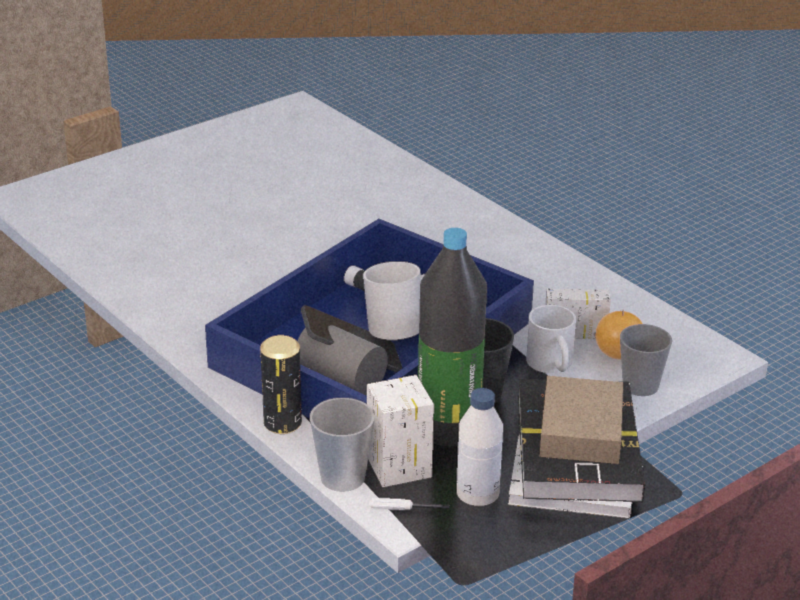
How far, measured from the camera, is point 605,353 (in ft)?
7.727

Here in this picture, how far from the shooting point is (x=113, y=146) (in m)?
3.802

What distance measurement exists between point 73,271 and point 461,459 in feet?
2.702

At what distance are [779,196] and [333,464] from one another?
9.787 feet

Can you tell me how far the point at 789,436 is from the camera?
3.758 metres

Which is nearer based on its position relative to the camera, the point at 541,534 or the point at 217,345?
the point at 541,534

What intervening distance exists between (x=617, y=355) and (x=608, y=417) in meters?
0.253

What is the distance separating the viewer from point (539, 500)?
6.809 ft

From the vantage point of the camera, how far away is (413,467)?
211.1cm

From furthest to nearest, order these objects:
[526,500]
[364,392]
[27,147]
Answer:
1. [27,147]
2. [364,392]
3. [526,500]

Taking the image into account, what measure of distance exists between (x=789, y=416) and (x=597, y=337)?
162.0 cm

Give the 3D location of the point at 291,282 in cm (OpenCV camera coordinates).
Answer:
(-16.4, -2.6, 241.5)

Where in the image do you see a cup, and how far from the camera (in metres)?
[644,357], 2.244 metres

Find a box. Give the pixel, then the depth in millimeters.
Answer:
(582,419), 2100 millimeters

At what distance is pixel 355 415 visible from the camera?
2113 mm

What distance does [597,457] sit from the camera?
2.081 meters

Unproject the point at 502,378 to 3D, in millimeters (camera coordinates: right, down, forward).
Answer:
(144, 110, 2251)

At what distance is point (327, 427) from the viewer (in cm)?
211.7
